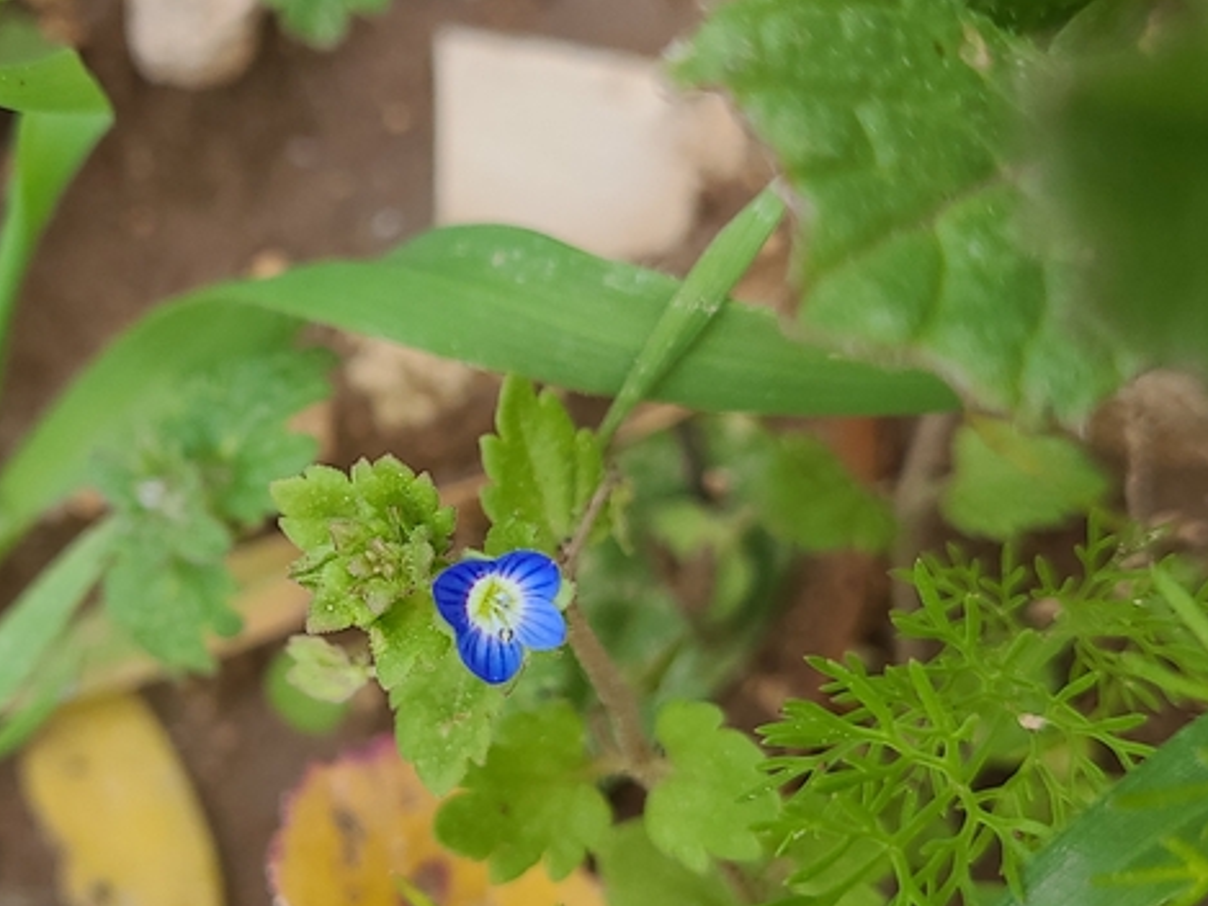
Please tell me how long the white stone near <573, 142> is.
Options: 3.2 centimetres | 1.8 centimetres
3.2 centimetres
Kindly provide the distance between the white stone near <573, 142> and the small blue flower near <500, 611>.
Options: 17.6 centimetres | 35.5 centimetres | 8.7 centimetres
8.7 centimetres
